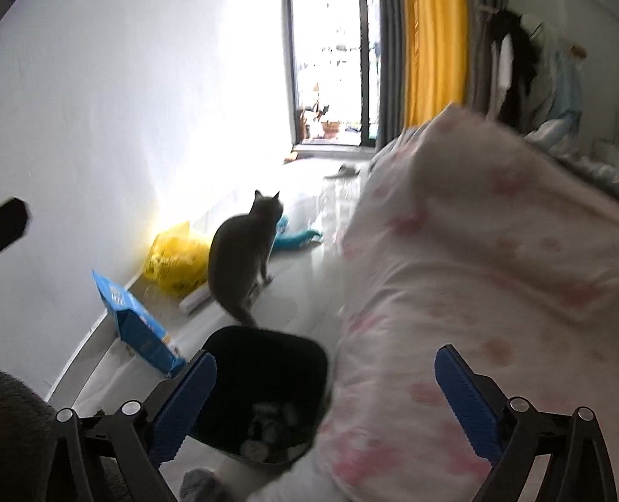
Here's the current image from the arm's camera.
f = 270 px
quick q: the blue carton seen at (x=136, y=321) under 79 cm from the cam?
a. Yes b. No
a
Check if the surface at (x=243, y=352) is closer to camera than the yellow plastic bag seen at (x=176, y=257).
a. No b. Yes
b
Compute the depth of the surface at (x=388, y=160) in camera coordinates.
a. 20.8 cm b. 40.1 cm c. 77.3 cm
b
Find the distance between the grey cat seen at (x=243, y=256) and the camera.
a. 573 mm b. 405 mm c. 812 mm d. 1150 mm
c
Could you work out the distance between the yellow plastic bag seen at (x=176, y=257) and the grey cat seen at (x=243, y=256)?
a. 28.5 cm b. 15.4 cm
a
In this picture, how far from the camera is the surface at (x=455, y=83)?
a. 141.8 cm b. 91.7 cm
a
